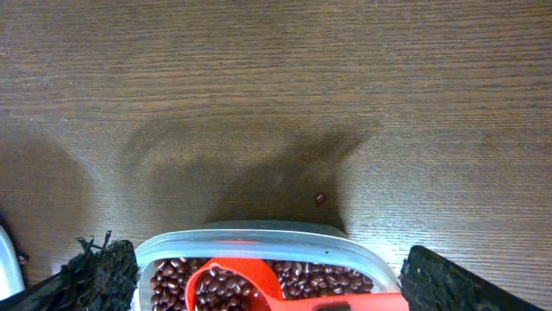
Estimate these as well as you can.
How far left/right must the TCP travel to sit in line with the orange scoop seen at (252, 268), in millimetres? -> 12 millimetres left.
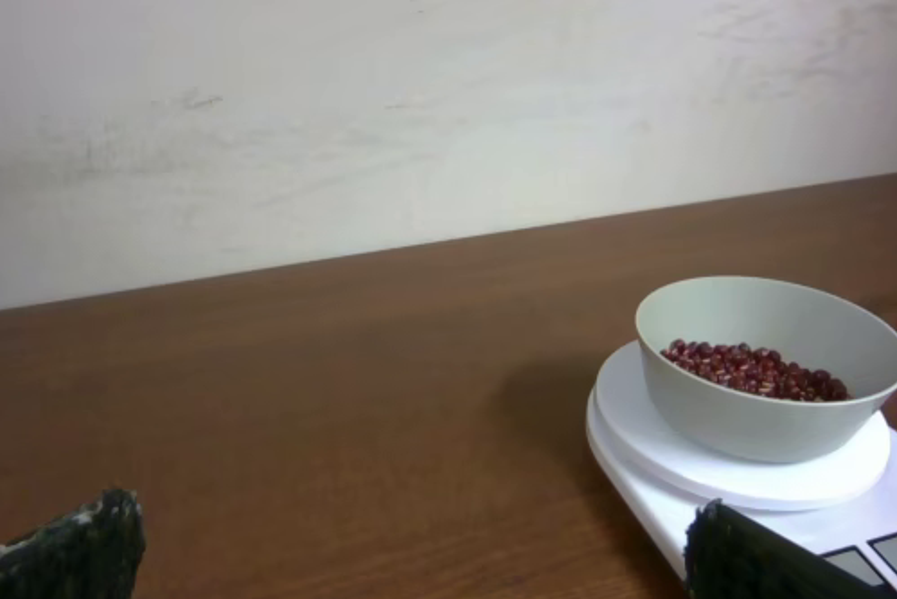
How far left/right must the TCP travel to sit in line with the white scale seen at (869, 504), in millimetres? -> 209 millimetres right.
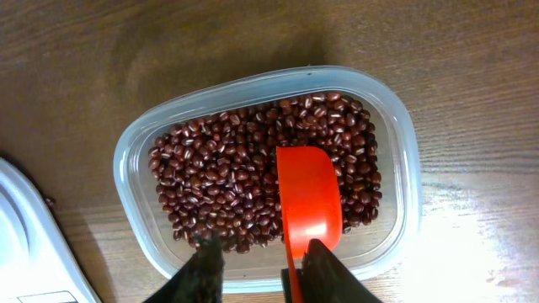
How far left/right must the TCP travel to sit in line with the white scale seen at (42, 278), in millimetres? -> 216 millimetres left.
